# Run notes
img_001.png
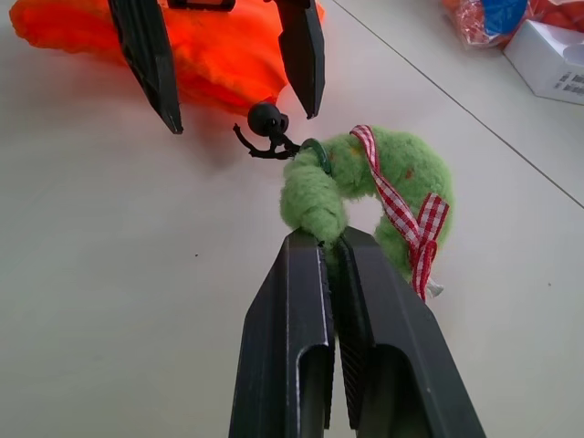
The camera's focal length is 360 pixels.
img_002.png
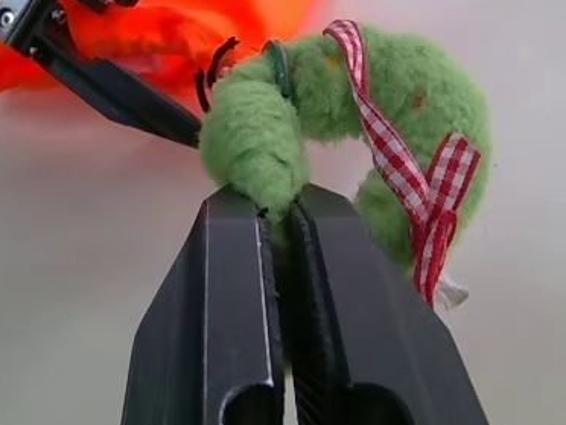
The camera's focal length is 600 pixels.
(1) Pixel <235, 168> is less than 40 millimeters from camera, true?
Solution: nope
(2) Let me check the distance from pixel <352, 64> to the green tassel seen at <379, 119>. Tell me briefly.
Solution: Approximately 13 millimeters.
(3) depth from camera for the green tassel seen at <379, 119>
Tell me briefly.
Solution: 113 millimeters, roughly.
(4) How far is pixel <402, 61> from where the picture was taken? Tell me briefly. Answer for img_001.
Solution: Maybe 302 millimeters.
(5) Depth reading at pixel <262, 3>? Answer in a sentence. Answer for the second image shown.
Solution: I'd say 247 millimeters.
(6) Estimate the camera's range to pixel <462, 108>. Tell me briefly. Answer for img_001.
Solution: About 276 millimeters from the camera.
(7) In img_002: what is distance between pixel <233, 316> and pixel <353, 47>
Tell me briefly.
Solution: roughly 74 millimeters
